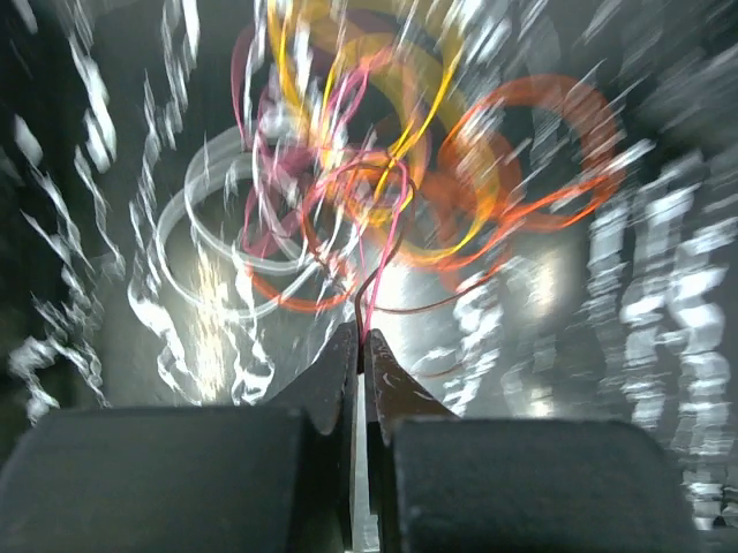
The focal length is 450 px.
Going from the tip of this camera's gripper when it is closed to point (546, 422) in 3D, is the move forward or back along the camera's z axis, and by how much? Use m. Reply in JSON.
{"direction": "back", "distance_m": 0.114}

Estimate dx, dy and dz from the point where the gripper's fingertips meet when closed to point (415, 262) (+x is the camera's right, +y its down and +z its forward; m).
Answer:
(0.033, -0.032, 0.162)

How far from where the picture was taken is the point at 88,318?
11.43 inches

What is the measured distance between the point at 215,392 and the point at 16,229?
161 mm

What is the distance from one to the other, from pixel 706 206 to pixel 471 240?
18.5 centimetres

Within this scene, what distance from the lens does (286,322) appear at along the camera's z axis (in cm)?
30.5

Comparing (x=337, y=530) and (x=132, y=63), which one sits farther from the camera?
(x=132, y=63)

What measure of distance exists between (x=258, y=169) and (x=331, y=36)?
0.099 meters

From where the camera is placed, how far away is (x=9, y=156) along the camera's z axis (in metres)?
0.276

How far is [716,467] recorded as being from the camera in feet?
1.169

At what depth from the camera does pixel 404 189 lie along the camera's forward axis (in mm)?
306

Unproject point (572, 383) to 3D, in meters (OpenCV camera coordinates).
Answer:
(0.151, 0.077, 0.334)

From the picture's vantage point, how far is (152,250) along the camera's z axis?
291 mm

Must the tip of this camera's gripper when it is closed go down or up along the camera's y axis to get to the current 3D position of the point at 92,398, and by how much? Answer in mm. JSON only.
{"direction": "down", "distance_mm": 59}

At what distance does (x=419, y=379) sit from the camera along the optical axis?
1.050ft

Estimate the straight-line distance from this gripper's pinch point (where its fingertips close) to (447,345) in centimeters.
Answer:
18.2

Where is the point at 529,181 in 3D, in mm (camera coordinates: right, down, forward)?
(112, -70, 316)

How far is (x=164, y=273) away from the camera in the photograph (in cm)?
29.3

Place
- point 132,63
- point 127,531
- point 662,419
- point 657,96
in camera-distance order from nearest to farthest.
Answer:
point 127,531 → point 132,63 → point 657,96 → point 662,419

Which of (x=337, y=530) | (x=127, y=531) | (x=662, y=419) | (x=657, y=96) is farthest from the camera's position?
(x=662, y=419)

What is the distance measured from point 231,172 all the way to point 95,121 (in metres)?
0.089

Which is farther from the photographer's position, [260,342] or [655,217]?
[655,217]

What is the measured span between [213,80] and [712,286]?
1.277ft

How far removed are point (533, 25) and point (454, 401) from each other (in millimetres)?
269

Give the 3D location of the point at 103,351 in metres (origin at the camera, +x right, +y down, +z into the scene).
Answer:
(-0.176, 0.047, 0.293)

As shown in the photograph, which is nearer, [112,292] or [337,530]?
[337,530]

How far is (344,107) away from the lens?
0.973 ft
